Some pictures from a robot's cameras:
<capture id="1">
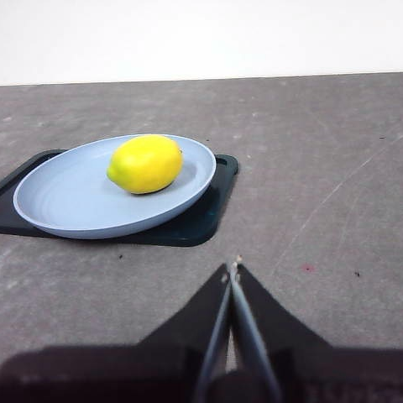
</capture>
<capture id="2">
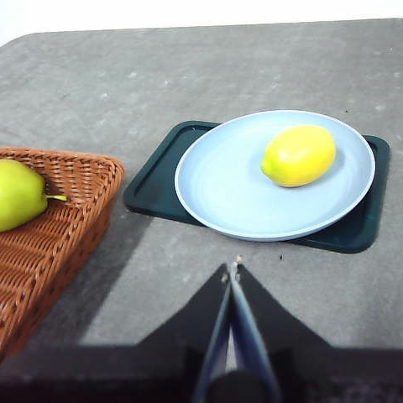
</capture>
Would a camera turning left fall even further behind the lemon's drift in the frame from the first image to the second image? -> Yes.
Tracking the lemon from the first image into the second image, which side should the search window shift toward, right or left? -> Right.
